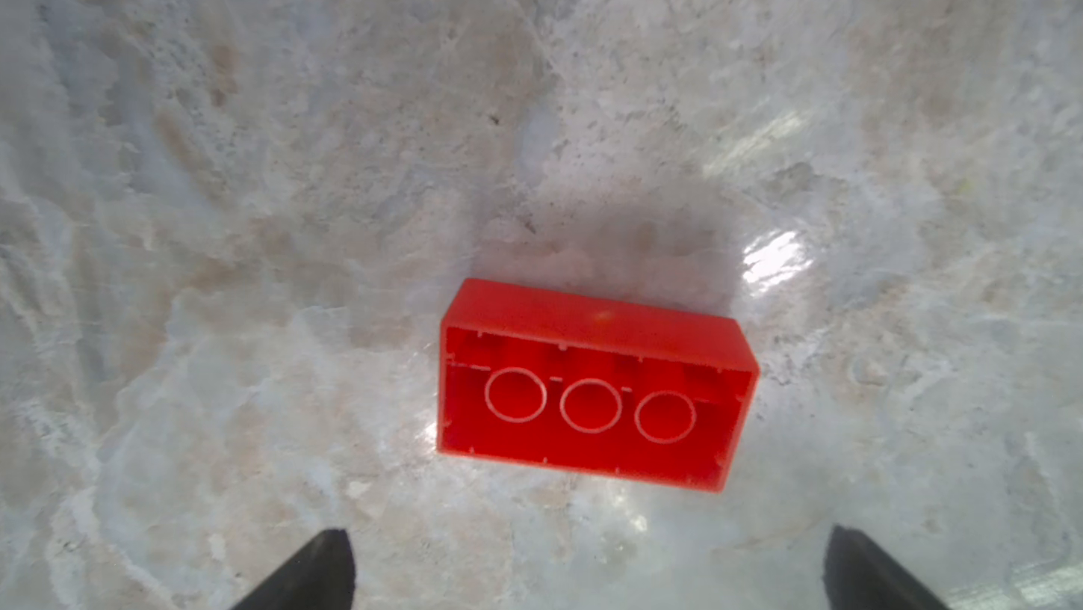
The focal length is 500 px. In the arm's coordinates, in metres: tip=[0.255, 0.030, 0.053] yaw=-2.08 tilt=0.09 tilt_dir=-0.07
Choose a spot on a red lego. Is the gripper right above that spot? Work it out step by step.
Red lego: pixel (609, 388)
Where the gripper would land: (587, 480)
Offset right in the image ≈ 0.005 m
Offset up in the image ≈ 0.022 m
Image right, in the arm's axes = (cos(yaw), sin(yaw)) = (cos(-2.08), sin(-2.08)) = (-0.487, -0.873)
Image up, in the arm's axes = (-sin(yaw), cos(yaw)) = (0.873, -0.487)
Move = offset right · image right + offset up · image up = 0.005 · (-0.487, -0.873) + 0.022 · (0.873, -0.487) = (0.017, -0.015) m
Goal = tip + move = (0.255, 0.030) + (0.017, -0.015) = (0.272, 0.015) m
Distance to move = √(0.017² + (-0.015)²) = 0.023 m
Lined up (within 0.02 m)? 0.023 ≥ 0.02, so no
